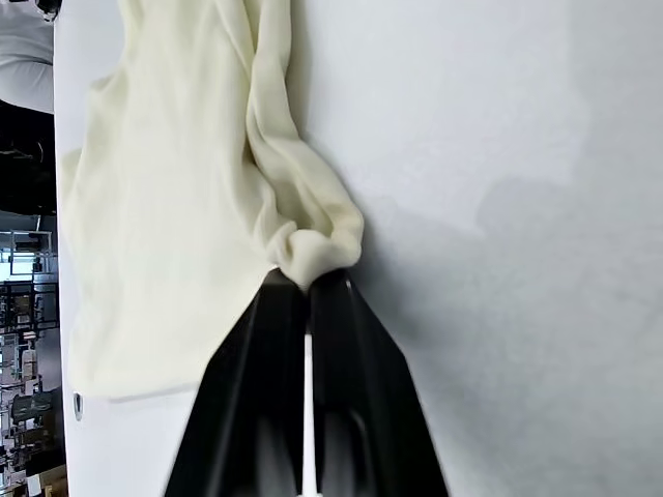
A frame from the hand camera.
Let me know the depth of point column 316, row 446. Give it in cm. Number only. 6.2
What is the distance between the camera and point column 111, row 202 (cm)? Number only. 24.0
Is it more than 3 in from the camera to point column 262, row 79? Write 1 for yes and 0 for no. 1
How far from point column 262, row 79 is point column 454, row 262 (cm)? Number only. 8.3
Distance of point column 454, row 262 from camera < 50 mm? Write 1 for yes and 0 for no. 0
